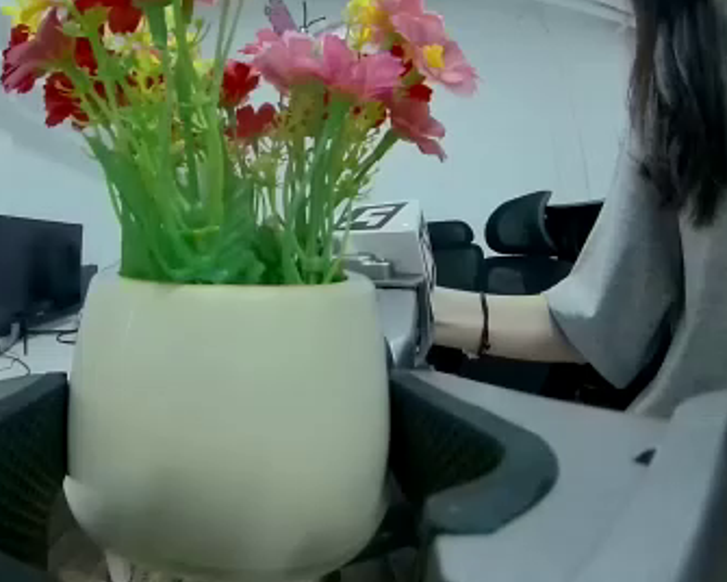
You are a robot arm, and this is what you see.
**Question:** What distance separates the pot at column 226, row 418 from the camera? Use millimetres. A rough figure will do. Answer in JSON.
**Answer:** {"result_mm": 65}

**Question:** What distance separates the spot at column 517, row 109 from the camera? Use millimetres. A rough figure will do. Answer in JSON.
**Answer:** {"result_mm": 1976}

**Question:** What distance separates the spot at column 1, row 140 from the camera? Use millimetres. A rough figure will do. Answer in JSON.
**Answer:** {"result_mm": 609}

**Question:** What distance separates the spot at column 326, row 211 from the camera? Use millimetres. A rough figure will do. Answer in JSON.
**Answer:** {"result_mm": 89}

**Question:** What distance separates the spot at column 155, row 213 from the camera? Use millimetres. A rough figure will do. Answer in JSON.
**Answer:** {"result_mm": 65}

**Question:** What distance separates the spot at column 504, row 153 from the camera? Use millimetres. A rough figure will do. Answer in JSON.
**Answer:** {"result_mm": 1982}

